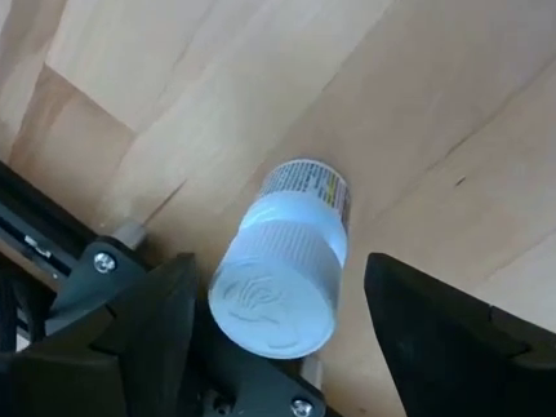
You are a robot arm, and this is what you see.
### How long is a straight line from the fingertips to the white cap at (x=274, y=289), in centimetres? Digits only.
0.6

